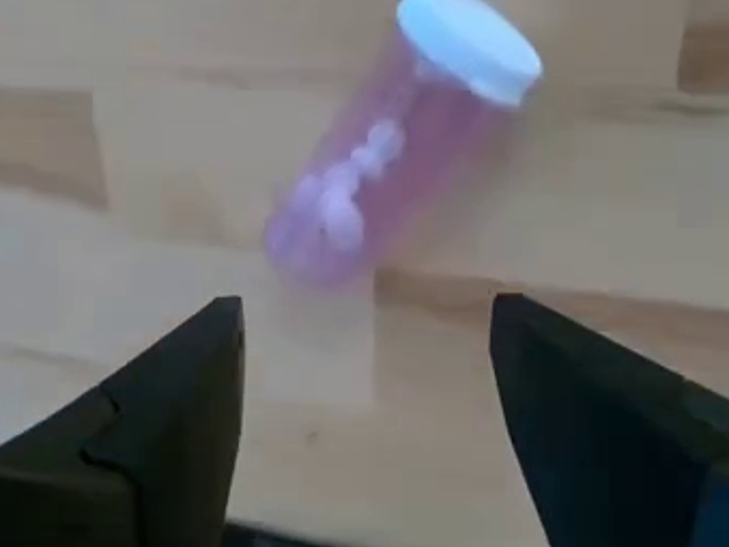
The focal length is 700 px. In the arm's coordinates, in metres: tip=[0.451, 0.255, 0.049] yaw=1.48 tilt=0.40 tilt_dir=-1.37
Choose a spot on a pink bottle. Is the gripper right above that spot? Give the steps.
Pink bottle: at (390, 138)
Going straight down, the gripper lands at: (446, 194)
Error right in the picture ≈ -0.013 m
Error up in the picture ≈ 0.011 m
Picture right, in the arm's axes = (cos(yaw), sin(yaw)) = (cos(1.48), sin(1.48)) = (0.091, 0.996)
Picture up, in the arm's axes = (-sin(yaw), cos(yaw)) = (-0.996, 0.091)
Move = error right × picture right + error up × picture up = -0.013 × (0.091, 0.996) + 0.011 × (-0.996, 0.091) = (-0.012, -0.012) m
New position = tip + move = (0.451, 0.255) + (-0.012, -0.012) = (0.439, 0.243) m
Distance to move = √((-0.012)² + (-0.012)²) = 0.017 m
Lined up (within 0.02 m)? 0.017 < 0.02, so yes
